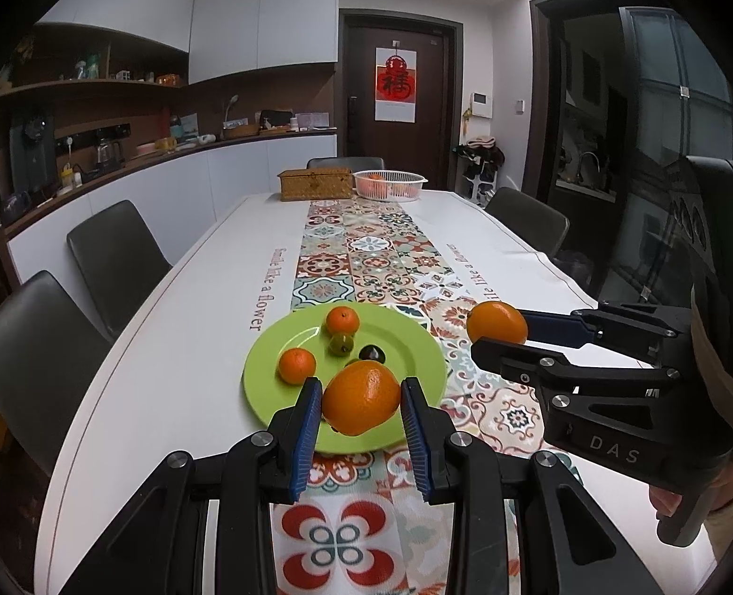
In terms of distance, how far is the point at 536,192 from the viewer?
164.7cm

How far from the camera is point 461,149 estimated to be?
6.456 ft

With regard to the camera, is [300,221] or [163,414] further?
[300,221]

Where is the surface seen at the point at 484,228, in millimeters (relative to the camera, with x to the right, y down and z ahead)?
(340, -201, 771)

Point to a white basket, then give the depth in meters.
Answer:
(390,185), 0.908 meters

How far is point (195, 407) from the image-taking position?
260 millimetres

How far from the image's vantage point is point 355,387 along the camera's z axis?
0.356 feet

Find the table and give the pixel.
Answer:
(176, 321)

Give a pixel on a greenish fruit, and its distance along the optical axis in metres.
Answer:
[342, 344], 0.320 metres

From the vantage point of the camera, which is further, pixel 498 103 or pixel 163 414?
pixel 498 103

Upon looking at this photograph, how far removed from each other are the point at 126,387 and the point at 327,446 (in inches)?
11.12

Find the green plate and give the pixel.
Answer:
(270,397)

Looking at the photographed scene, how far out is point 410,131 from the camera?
2109mm

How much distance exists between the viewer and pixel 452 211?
35.48 inches

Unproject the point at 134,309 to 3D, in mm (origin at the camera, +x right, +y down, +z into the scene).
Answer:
(-785, 28, 752)

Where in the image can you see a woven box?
(316, 184)

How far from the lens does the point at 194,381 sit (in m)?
0.29

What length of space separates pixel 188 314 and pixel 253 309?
0.12m

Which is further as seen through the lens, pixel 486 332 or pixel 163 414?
pixel 163 414

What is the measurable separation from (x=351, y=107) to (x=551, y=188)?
1623 millimetres

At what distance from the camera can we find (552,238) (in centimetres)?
62.3

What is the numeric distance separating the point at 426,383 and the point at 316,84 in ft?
7.18
